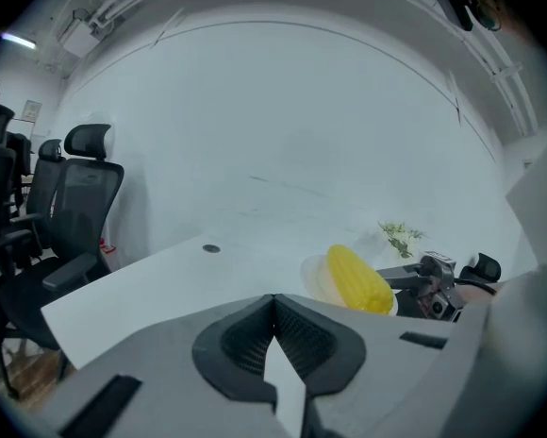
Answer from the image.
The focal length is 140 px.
1. ok so pixel 372,291 and pixel 340,166, which one is further away from the camera in this shot
Answer in a sentence.
It's pixel 340,166.
2. Okay, pixel 297,176 versus pixel 285,284: which one's closer to the camera? Answer in a sentence.
It looks like pixel 285,284 is nearer.
3. What is the direct line distance between pixel 260,104 and pixel 285,284 (meters)? Round it. Tell me briefly.
0.76 m or so.
4. Which of these is closer to the viewer: pixel 260,104 or pixel 161,261? Tell me briefly.
Pixel 161,261, it seems.
5. For this image, determine the depth of pixel 149,247. Answer in meters. Round it. Answer in a sentence.
That's 0.66 m.
6. If you stretched a string from pixel 340,166 straight to pixel 372,291, how long would it be (meters)? Round it. Tell me briefly.
About 0.59 m apart.
7. For the log: distance between pixel 161,261 and pixel 297,176 (meters)? Round it. Tell me briefly.
Best guess: 0.58 m.
